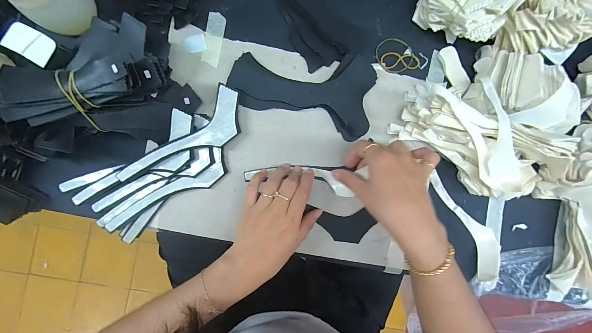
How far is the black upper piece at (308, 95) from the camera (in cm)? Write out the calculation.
Edge pixels: (228, 76), (368, 123)
Actual size ≈ 19.9 cm
Size in pixels = √((368 - 228)² + (123 - 76)²) = 148 px
Focal length ≈ 250 px
Distance = focal length · actual size / size in pixels = 250 · 19.9 / 148 = 33.6 cm
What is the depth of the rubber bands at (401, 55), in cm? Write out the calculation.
Edge pixels: (374, 56), (419, 56)
Actual size ≈ 6.3 cm
Size in pixels = 419 - 374 = 45 px
Distance = focal length · actual size / size in pixels = 250 · 6.3 / 45 = 35.0 cm
